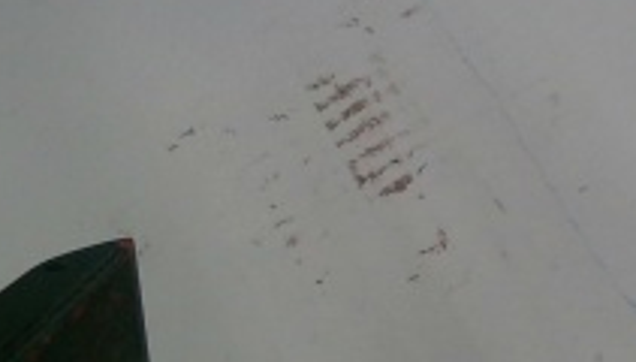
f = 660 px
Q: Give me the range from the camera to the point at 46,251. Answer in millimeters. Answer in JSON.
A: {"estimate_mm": 314}
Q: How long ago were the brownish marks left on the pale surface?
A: I can't tell from the photo when the marks were made.
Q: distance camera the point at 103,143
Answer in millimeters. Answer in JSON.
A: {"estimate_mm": 332}
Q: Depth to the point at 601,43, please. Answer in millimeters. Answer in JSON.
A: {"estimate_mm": 316}
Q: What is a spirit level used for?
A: It is used to check whether a surface is perfectly horizontal or vertical.
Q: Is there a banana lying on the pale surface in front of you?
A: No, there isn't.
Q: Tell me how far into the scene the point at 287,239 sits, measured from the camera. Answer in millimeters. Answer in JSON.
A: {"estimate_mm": 300}
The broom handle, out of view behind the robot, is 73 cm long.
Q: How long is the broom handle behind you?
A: 73 cm.
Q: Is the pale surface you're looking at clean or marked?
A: It is marked with brownish smudges.
